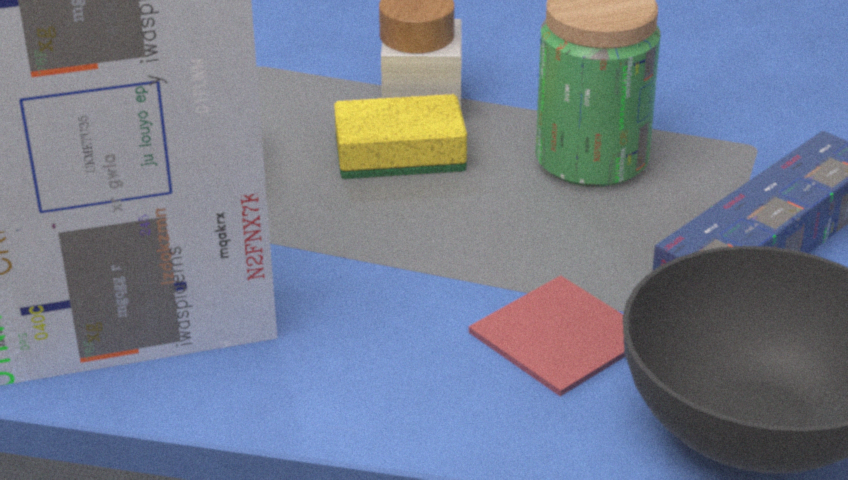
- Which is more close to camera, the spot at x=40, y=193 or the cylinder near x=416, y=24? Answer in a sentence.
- It's the spot at x=40, y=193.
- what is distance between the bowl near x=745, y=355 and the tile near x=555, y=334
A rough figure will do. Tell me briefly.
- 109 mm
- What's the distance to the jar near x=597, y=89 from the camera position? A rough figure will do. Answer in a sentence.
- The jar near x=597, y=89 sits about 991 mm away.
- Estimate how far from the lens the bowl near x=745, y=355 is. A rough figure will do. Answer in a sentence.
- It's roughly 881 mm from the lens.
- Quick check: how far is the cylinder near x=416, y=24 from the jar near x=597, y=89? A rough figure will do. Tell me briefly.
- Looks like 146 mm.
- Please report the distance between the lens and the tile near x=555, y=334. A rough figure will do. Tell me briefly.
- Roughly 904 mm.
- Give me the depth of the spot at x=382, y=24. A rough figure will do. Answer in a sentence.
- I'd say 1081 mm.
